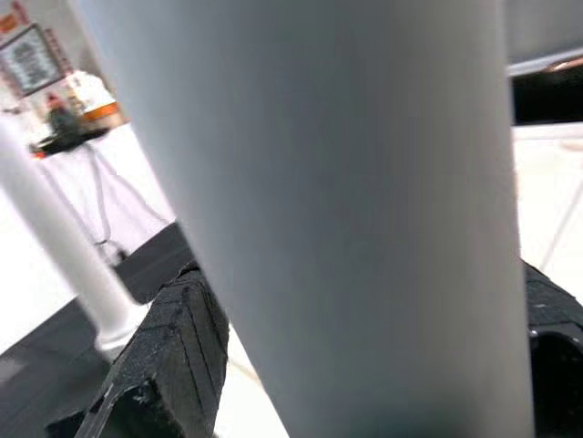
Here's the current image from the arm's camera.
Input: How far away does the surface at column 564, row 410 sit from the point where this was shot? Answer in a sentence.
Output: From where the picture was taken, the surface at column 564, row 410 is about 5.8 cm away.
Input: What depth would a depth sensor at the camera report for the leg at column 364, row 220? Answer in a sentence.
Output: The scene depth at the leg at column 364, row 220 is 5.1 cm.
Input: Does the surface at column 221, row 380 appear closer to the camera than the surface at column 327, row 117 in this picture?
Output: no
